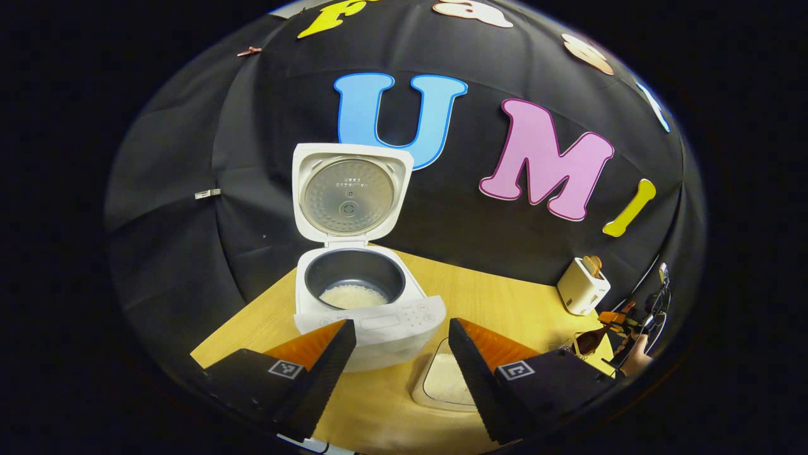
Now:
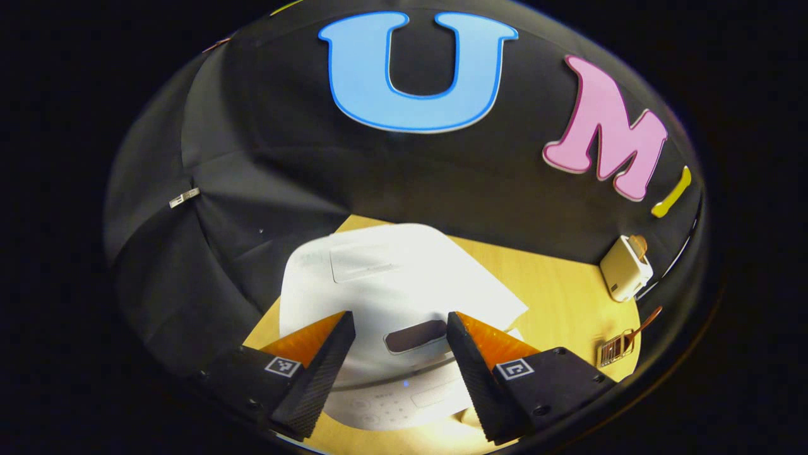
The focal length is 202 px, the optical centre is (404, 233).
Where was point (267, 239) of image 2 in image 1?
[269, 244]
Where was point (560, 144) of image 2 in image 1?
[492, 178]
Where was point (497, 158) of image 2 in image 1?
[447, 191]
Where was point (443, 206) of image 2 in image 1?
[408, 228]
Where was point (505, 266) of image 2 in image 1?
[462, 283]
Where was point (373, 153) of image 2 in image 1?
hidden
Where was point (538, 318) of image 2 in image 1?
[487, 323]
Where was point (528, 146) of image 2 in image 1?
[470, 181]
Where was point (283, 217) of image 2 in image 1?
[283, 227]
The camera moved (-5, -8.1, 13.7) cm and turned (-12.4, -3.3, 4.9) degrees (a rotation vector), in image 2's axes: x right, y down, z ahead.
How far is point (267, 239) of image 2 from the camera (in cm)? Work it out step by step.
In image 1: (269, 244)
Lens distortion: too large to triangulate
Depth: about 58.5 cm
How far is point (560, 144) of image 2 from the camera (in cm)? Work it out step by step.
In image 1: (492, 178)
Lens distortion: too large to triangulate
Depth: about 25.4 cm
